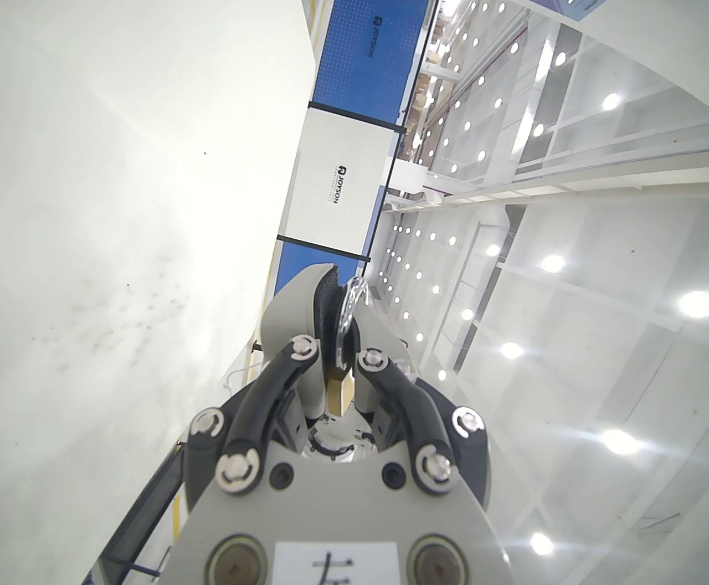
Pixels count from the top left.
1. So how far away from us is point x=371, y=20 in this picture? I need it in meters. Roughly is fine. Reply in plain English.
From the lens, point x=371, y=20 is about 2.2 meters away.
2. How far does the camera sit from point x=533, y=461? I need it in meters. Roughly is fine. Reply in plain English.
The distance between the lens and point x=533, y=461 is 5.8 meters.
3. camera distance: point x=208, y=176 less than point x=311, y=211? Answer yes or no.
yes
4. Which object lies further away from the lens, point x=591, y=233 or point x=494, y=62? Reply in plain English.
Comparing point x=591, y=233 with point x=494, y=62, the object at greater depth is point x=494, y=62.
5. distance from point x=591, y=233 to point x=208, y=176? I need it in meters. Roughly is fine. Reply in plain English.
As the crow flies, point x=591, y=233 to point x=208, y=176 is 7.6 meters.
